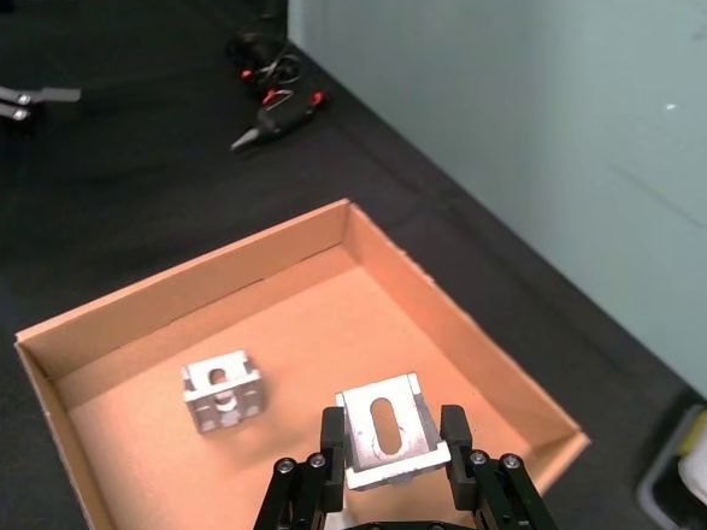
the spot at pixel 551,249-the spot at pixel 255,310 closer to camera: The spot at pixel 255,310.
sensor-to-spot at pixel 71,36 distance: 47.4cm.
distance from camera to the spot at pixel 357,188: 39.3cm.
